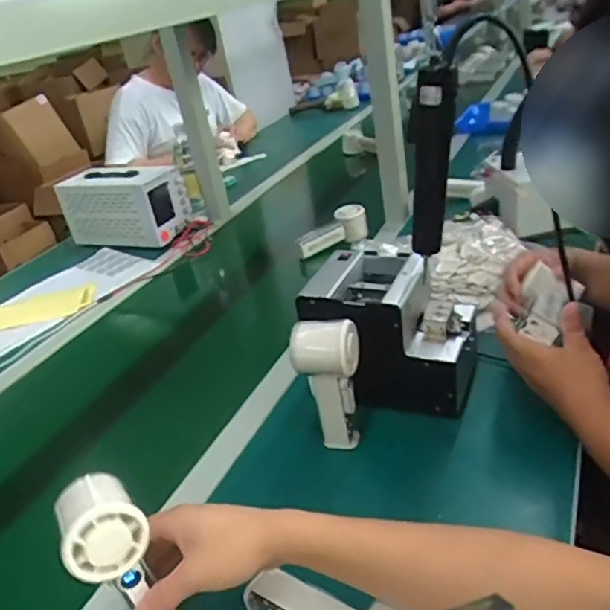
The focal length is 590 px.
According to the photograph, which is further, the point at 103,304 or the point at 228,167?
the point at 228,167

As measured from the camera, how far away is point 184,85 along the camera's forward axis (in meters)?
1.241

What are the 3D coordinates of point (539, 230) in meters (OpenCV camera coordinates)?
(0.417, -0.133, 1.051)

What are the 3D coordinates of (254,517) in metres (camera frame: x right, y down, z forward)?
(-0.038, 0.157, 0.438)

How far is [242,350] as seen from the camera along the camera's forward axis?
1.739 meters

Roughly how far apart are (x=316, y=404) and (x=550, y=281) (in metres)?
0.308

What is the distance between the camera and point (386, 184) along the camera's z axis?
116.4cm

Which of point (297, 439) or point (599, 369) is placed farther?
point (297, 439)

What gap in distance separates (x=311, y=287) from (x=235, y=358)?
1.025 metres

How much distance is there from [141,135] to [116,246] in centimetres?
63.3

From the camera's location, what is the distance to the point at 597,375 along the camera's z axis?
22.14 inches

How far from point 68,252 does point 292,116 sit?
1.257m

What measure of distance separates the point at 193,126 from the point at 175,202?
6.72 inches

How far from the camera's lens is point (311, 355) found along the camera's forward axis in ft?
1.950

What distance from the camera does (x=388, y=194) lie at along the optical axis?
45.71 inches

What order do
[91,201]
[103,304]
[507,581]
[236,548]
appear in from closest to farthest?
[507,581] → [236,548] → [103,304] → [91,201]

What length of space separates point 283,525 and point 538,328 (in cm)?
33.1

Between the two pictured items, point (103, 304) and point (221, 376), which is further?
point (221, 376)

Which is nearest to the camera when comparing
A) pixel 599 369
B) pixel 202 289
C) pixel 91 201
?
pixel 599 369

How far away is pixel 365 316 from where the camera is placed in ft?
2.112

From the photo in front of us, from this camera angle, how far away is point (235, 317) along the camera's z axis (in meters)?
1.659

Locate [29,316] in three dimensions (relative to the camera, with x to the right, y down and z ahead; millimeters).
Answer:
(-500, 21, 1071)

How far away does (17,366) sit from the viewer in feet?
3.119
